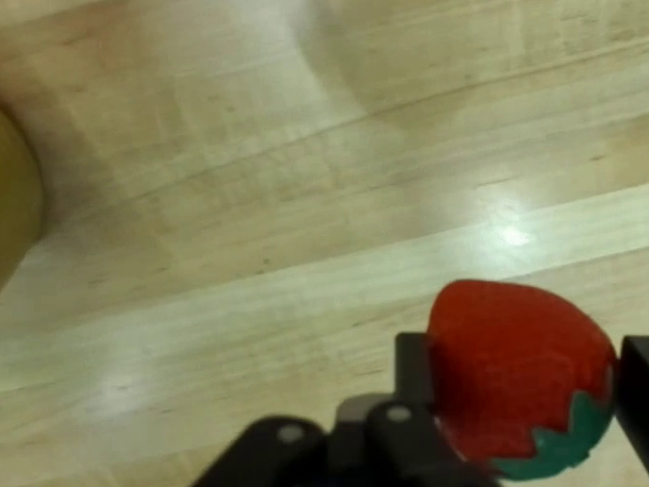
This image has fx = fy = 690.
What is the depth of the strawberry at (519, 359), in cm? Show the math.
Actual span: about 4.5 cm
Endpoints: (508, 479), (527, 285)
Span in pixels = sqrt((527 - 508)^2 + (479 - 285)^2) = 195 px
Distance from the camera = focal length * actual span / span in pixels = 690 * 4.5 / 195 = 15.9 cm
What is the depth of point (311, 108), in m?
0.238
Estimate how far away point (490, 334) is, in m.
0.151
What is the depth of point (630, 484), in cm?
34.1
